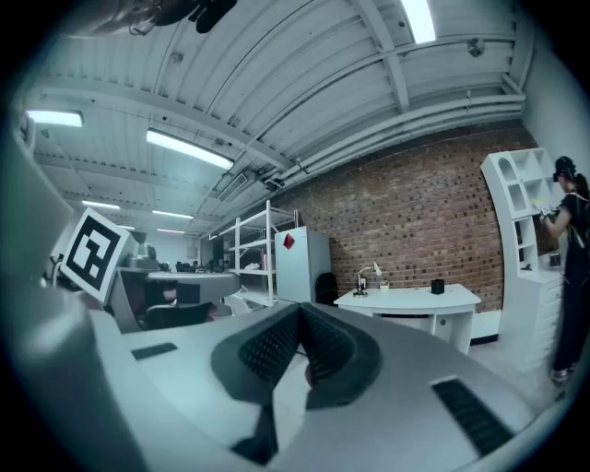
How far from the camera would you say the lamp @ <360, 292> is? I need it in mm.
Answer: 1257 millimetres
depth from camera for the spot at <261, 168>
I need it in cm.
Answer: 239.4 centimetres
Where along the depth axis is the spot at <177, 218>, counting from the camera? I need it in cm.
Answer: 380.2 centimetres
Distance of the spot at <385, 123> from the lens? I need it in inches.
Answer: 44.2 inches
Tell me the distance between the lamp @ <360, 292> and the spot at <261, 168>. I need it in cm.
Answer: 250.7 centimetres
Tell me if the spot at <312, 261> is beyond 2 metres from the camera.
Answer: no
